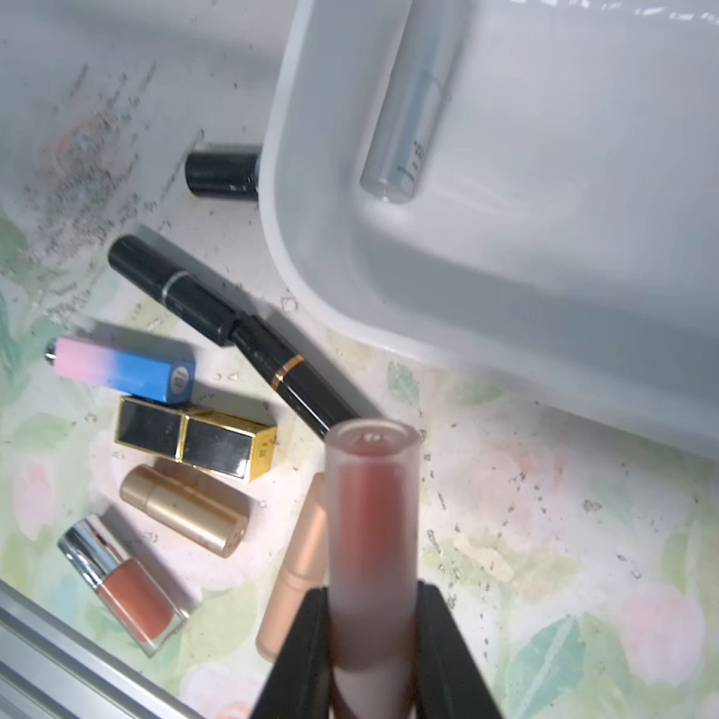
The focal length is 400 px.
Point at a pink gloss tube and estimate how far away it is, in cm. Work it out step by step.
Pixel: (366, 622)
Endpoints: (329, 568), (416, 568)
Size in pixels = 416 − 329 = 87 px
True size ≈ 1.6 cm
Depth = focal length × true size / size in pixels = 400 × 1.6 / 87 = 7.4 cm
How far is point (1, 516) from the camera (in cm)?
23.8
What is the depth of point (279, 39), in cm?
19.6
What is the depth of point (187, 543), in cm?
21.2
